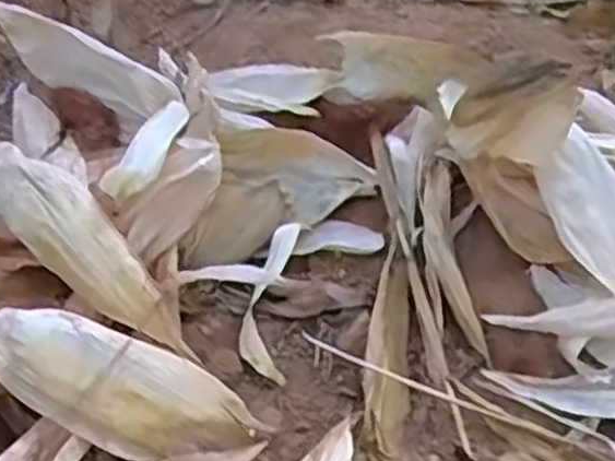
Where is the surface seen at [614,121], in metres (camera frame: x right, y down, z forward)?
(0.316, -0.112, 0.877)

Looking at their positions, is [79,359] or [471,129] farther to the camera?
[471,129]

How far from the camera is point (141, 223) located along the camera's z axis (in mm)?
764

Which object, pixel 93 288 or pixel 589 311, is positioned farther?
pixel 589 311

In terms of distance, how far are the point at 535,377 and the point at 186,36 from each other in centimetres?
64.0

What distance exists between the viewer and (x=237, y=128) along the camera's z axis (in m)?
0.898

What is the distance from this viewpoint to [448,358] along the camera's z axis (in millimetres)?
765

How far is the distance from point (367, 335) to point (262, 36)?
43.6 cm

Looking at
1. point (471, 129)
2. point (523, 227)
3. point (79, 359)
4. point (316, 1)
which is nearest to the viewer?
point (79, 359)

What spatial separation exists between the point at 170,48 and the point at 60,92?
29.6 cm

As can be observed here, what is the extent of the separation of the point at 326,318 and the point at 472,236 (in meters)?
0.175

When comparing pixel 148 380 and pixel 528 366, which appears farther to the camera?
pixel 528 366

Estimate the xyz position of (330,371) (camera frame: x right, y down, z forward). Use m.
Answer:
(0.021, 0.127, 0.773)

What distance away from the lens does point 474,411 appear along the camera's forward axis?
729 millimetres

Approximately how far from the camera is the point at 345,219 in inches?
35.14

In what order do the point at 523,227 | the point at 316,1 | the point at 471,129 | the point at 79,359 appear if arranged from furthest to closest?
the point at 316,1 → the point at 523,227 → the point at 471,129 → the point at 79,359

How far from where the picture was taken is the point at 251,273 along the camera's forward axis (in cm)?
76.9

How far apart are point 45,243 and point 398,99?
43.5 cm

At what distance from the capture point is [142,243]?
2.519 ft

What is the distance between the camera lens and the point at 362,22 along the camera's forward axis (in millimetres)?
1107

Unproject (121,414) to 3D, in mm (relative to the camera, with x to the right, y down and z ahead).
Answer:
(-135, 134, 627)

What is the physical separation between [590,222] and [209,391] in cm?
37.5

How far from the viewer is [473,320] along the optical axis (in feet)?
2.602
